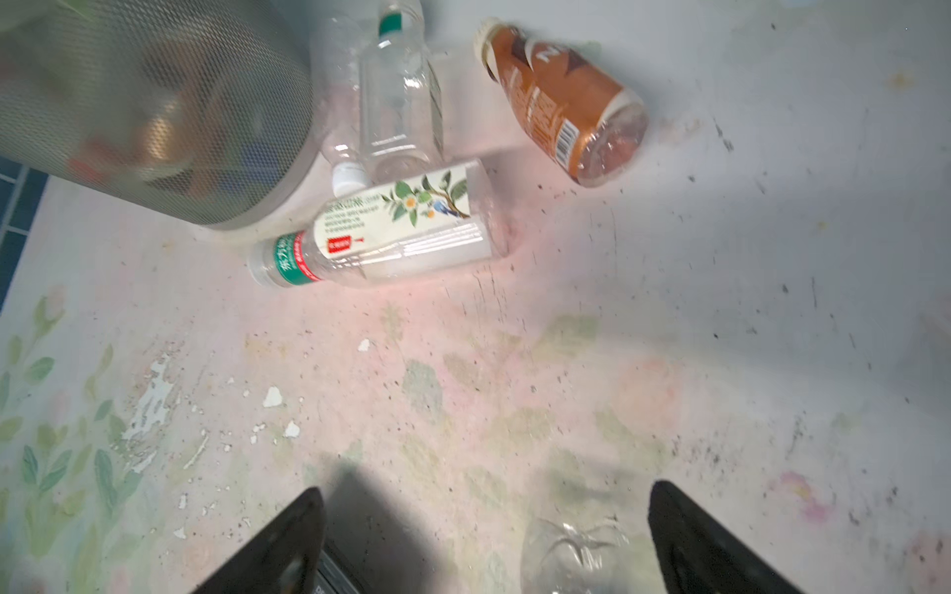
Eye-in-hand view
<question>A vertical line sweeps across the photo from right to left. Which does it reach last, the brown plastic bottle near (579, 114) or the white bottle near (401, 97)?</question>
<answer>the white bottle</answer>
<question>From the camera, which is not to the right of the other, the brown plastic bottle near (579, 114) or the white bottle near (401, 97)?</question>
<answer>the white bottle</answer>
